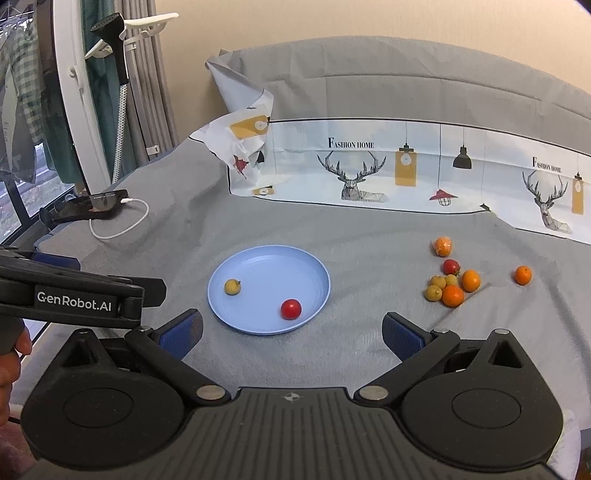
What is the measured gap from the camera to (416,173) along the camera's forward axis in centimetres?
69.5

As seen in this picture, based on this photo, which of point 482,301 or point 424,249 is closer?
point 482,301

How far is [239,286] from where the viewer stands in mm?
448

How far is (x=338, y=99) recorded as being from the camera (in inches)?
26.45

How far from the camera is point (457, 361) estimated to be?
0.076 m

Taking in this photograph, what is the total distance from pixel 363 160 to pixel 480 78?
17.15 inches

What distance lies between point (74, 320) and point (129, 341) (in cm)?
4.4

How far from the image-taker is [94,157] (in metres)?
0.923

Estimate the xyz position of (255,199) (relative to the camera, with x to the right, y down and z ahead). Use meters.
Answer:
(-0.100, -0.127, 0.709)

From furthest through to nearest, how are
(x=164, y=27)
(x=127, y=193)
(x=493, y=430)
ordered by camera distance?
1. (x=164, y=27)
2. (x=127, y=193)
3. (x=493, y=430)

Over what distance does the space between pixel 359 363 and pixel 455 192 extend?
1.857ft

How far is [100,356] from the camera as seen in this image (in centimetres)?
6.3

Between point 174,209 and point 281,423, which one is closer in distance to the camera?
point 281,423

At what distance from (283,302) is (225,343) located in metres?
0.111

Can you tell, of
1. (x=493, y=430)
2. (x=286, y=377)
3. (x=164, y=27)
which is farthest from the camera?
(x=164, y=27)

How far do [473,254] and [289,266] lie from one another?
14.78 inches

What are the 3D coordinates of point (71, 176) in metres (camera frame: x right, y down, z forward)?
(-1.709, -0.550, 1.574)

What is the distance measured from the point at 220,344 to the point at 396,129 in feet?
2.168

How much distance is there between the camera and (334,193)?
71.9 centimetres

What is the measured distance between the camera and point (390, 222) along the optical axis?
59.3cm

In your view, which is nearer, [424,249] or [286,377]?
[286,377]

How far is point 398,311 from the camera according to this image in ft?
1.314

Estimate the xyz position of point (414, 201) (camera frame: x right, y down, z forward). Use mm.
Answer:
(308, -119, 653)
